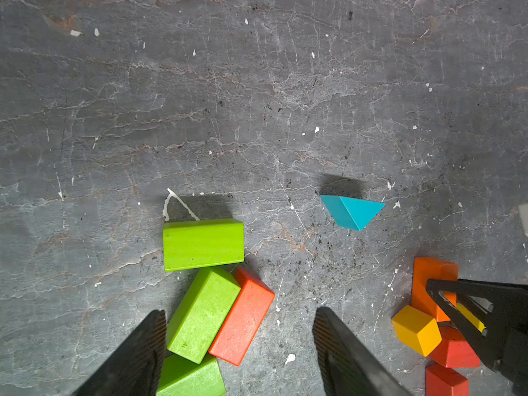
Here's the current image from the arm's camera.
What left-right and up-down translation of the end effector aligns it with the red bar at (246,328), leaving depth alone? right by 0.2 inches / down by 3.2 inches
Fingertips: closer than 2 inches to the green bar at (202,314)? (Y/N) N
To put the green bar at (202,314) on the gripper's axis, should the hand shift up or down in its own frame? down
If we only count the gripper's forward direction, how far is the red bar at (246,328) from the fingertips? 2.2 inches
